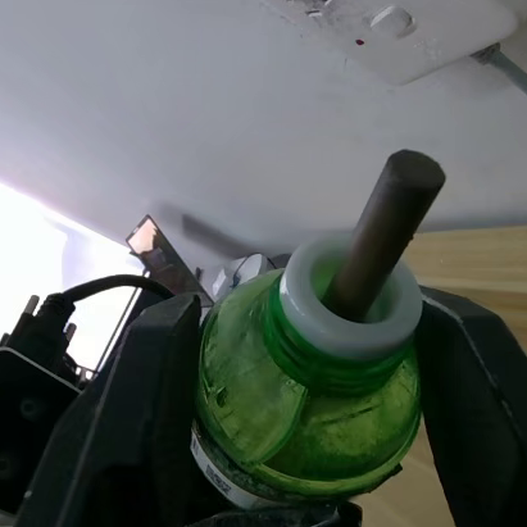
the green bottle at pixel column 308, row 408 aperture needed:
0.04 m.
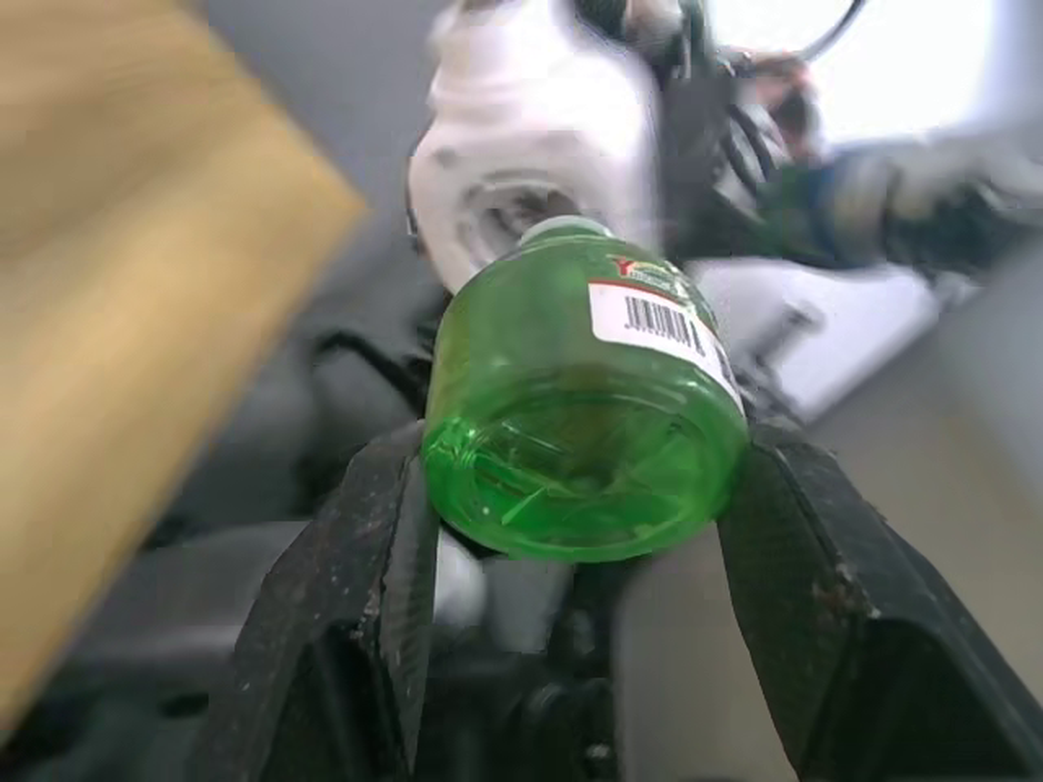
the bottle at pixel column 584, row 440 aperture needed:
0.04 m.
